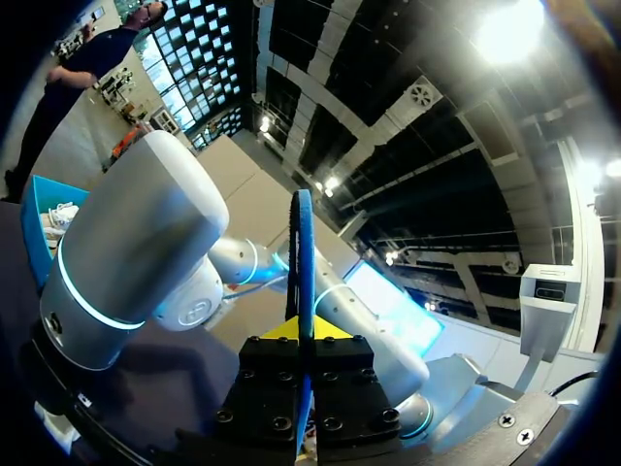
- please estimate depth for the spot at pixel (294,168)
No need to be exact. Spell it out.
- nine hundred seventeen centimetres
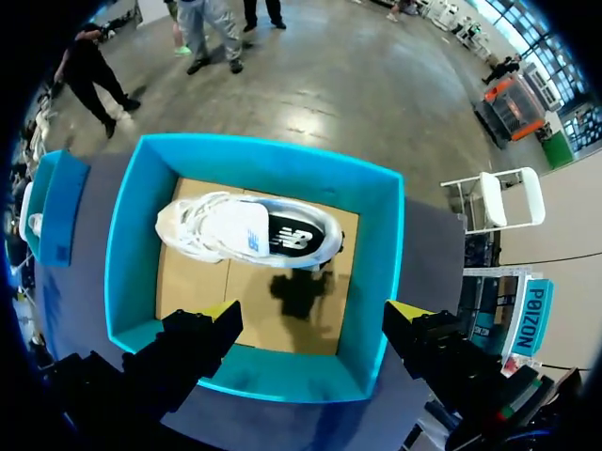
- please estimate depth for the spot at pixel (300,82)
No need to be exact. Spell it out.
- one hundred thirty-three centimetres
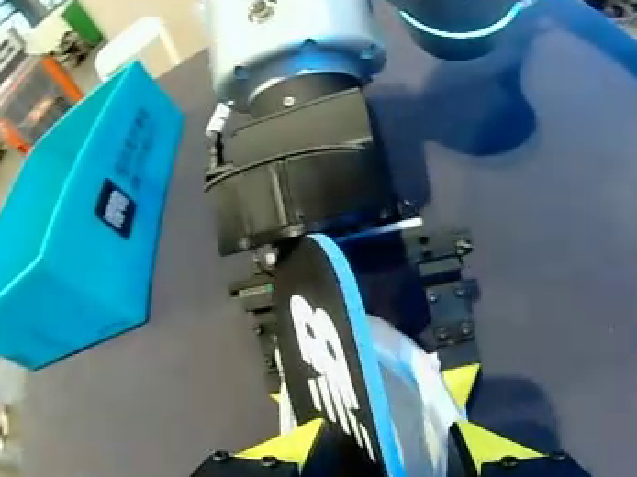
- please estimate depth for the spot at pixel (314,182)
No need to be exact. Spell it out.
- thirteen centimetres
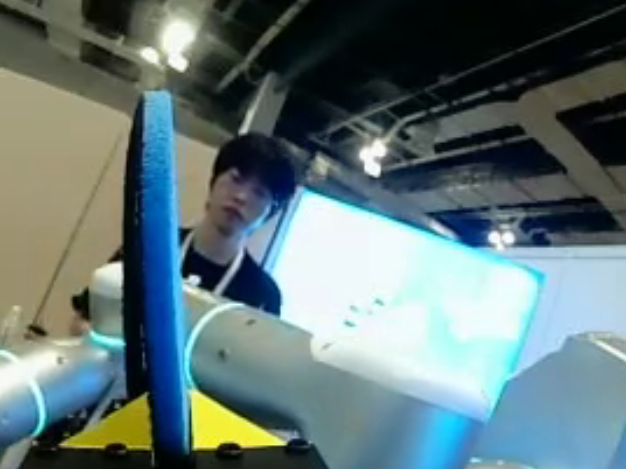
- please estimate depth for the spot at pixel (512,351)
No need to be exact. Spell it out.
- one hundred seventy-eight centimetres
